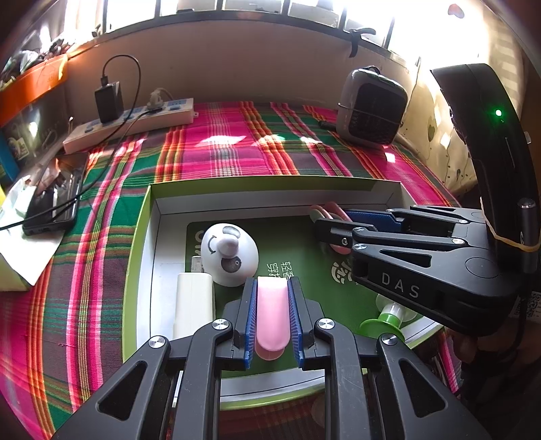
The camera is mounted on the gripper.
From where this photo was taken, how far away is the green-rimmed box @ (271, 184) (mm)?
About 165 millimeters.
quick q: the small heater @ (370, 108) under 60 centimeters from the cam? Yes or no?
Yes.
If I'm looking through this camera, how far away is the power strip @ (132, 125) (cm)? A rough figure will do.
About 25 centimeters.
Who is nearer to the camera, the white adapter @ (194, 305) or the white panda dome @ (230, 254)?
The white adapter.
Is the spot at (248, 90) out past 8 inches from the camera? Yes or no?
Yes.
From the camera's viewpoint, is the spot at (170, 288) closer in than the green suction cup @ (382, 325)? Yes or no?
No.
